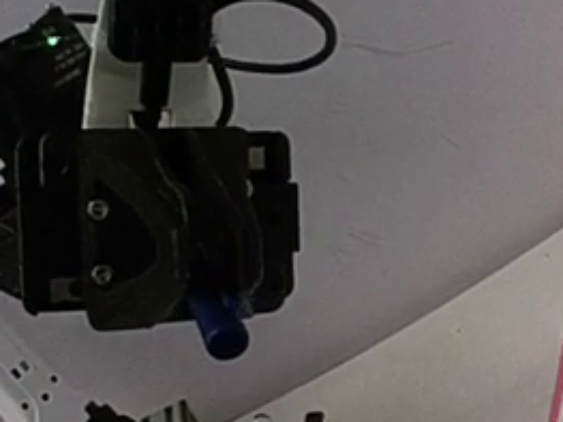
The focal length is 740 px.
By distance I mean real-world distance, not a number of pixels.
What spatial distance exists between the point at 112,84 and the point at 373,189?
0.537m

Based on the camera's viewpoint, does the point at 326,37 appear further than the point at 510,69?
No

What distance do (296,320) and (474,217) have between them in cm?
22.5

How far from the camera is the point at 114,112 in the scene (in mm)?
267

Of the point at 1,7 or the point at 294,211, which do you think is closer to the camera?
the point at 294,211

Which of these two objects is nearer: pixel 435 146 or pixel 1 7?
pixel 1 7

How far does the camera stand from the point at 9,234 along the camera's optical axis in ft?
1.148

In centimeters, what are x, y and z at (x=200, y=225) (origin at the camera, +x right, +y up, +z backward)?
(-2.2, -0.4, -20.4)

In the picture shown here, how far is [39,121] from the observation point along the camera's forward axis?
31.2 cm

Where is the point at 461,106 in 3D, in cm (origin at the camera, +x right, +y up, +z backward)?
(19.3, 10.9, -76.8)

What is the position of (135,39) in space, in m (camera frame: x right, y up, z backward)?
(-0.050, 0.058, -0.242)

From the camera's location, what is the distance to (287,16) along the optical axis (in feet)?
2.314

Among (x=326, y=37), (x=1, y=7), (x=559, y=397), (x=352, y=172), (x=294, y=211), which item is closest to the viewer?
(x=294, y=211)

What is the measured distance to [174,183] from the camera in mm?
207

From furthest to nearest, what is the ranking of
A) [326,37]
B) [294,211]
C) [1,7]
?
[326,37] → [1,7] → [294,211]

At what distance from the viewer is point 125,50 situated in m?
0.245

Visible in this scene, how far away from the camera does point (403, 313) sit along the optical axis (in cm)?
81.7

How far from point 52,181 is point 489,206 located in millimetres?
641

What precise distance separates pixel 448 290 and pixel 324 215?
0.176m

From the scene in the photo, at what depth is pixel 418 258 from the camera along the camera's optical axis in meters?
0.803

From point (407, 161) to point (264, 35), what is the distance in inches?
8.00

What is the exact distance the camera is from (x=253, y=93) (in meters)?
0.721

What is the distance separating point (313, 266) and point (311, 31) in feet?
0.809
